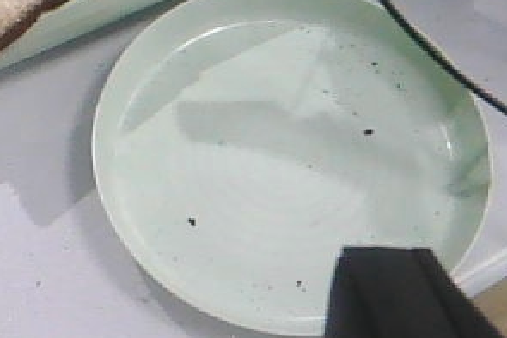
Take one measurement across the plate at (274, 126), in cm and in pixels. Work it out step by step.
True size ≈ 18.5 cm
Opposite edges: (117, 234), (446, 74)
Size in the image = √((446 − 117)² + (234 − 74)²) = 366 px
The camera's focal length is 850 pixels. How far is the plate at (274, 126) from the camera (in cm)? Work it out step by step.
Distance from the camera = focal length × true size / size in the image = 850 × 18.5 / 366 = 43.0 cm
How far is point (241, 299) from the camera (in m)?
0.382
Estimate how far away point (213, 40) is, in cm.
44.9
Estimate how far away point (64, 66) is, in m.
0.445
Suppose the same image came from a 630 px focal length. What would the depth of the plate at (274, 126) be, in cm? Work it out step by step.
Distance from the camera = focal length × true size / size in the image = 630 × 18.5 / 366 = 31.8 cm
